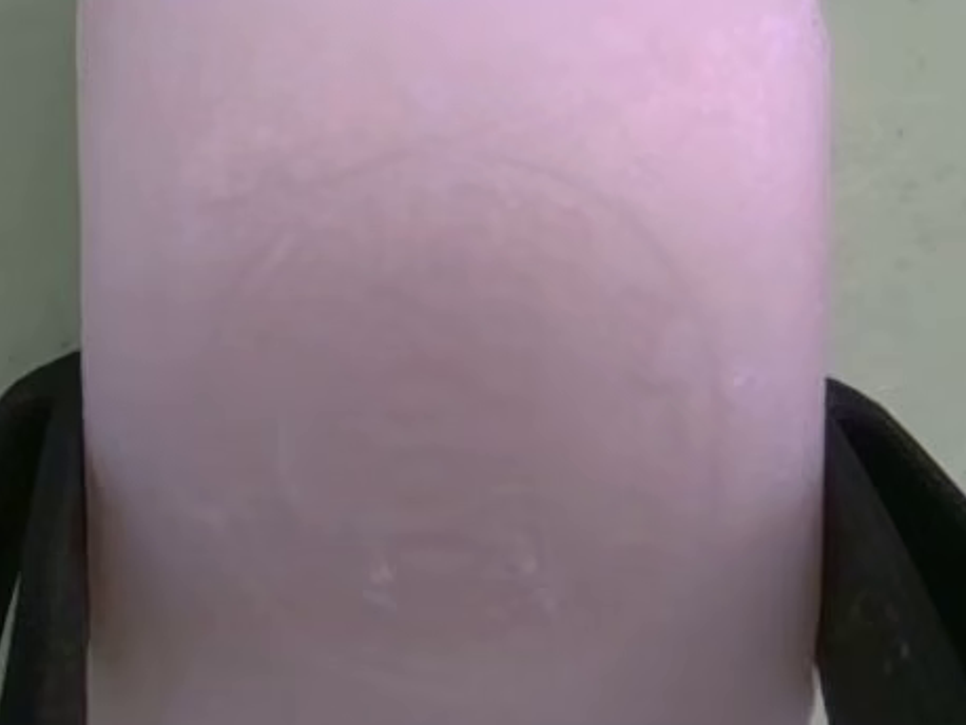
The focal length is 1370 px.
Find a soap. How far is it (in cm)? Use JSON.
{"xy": [456, 81], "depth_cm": 10.9}
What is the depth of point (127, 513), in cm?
11.5
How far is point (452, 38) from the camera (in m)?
0.109
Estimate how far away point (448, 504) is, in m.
0.112
